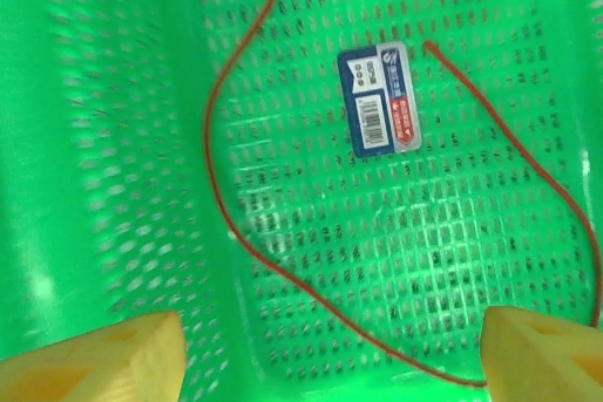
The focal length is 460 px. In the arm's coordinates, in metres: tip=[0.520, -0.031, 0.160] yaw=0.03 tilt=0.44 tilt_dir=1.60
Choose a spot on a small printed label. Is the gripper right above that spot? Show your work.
Small printed label: pixel (375, 75)
Spot straight below the gripper: (330, 228)
Offset right in the image ~ 0.024 m
Offset up in the image ~ 0.077 m
Image right, in the arm's axes = (cos(yaw), sin(yaw)) = (cos(0.03), sin(0.03)) = (1.000, 0.030)
Image up, in the arm's axes = (-sin(yaw), cos(yaw)) = (-0.030, 1.000)
Move = offset right * image right + offset up * image up = 0.024 * (1.000, 0.030) + 0.077 * (-0.030, 1.000) = (0.022, 0.078) m
Target = tip + move = (0.520, -0.031) + (0.022, 0.078) = (0.542, 0.047) m
Length of the move = sqrt(0.022**2 + 0.078**2) = 0.081 m
Lined up (within 0.02 m)? 0.081 >= 0.02, so no
